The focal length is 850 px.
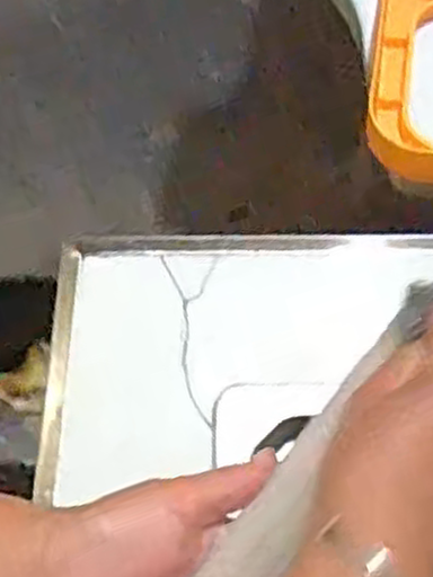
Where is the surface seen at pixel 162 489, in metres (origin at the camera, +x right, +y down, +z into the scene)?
(-0.022, 0.086, 0.376)

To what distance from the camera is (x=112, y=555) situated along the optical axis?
35.9 centimetres

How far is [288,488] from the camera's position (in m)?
0.382

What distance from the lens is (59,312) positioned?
54.2 centimetres

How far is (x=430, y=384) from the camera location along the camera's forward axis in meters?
0.359

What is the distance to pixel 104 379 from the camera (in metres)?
0.539

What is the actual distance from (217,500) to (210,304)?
0.168m

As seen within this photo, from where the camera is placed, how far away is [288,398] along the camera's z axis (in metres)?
0.494

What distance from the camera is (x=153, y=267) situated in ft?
1.754

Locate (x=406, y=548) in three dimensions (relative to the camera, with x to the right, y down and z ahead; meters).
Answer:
(0.075, 0.102, 0.337)

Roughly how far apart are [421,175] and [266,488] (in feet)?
0.864

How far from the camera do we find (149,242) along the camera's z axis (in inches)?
21.20

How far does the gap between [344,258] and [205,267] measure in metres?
0.087

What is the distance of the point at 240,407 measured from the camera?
1.624ft

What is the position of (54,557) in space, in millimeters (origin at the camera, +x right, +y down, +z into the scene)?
(-63, 106, 355)

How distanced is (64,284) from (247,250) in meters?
0.115
